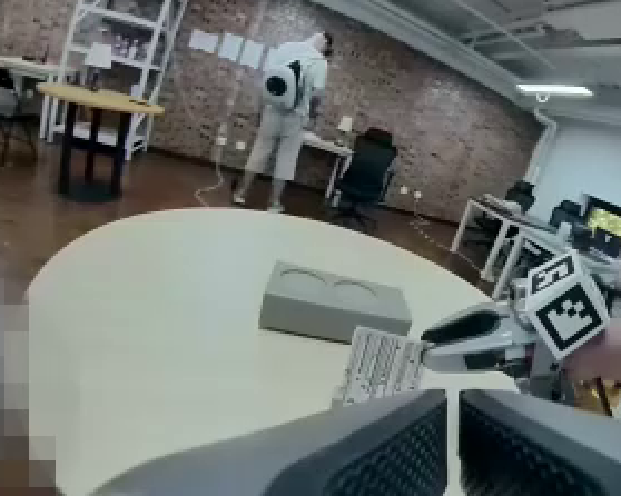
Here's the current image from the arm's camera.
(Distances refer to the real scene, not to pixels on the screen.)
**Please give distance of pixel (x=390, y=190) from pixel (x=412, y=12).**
about 2.4 m

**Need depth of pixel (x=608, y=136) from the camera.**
about 3.0 m

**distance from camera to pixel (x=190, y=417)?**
about 0.4 m

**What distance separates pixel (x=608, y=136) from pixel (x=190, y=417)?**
about 5.0 m

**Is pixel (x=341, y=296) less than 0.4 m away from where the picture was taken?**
no

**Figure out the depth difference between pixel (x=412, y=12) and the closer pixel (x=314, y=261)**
about 2.7 m

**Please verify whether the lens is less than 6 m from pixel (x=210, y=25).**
yes

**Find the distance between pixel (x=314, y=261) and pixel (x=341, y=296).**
about 0.3 m

